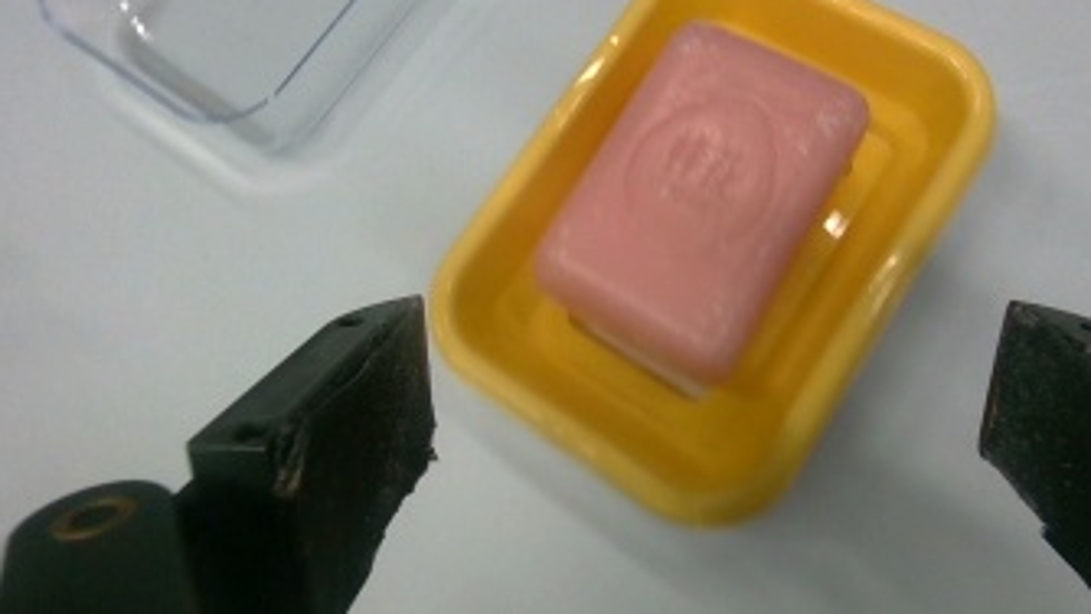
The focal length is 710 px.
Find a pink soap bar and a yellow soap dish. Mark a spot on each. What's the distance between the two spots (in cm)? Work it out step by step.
Pink soap bar: pixel (716, 168), depth: about 16.1 cm
Yellow soap dish: pixel (700, 455), depth: about 16.6 cm
Difference in the image plane: about 6.6 cm
Depth difference = 16.6 - 16.1 = 0.5 cm
Straight-line distance = sqrt(difference in the image plane^2 + depth difference^2) = sqrt(6.6^2 + 0.5^2) = 6.6 cm
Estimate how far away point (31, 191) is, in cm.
22.9
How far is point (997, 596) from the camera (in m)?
0.17
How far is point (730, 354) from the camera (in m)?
0.15
